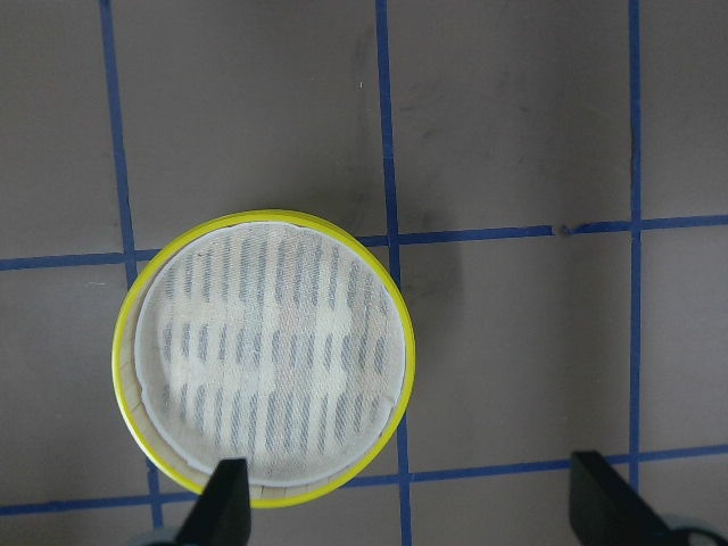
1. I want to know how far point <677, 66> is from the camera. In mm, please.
about 499 millimetres
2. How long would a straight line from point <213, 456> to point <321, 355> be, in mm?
about 118 millimetres
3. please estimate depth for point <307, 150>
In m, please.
about 0.486 metres
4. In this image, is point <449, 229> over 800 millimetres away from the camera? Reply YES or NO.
NO
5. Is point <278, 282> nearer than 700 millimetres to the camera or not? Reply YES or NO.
YES
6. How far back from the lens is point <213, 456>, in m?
about 0.419 metres
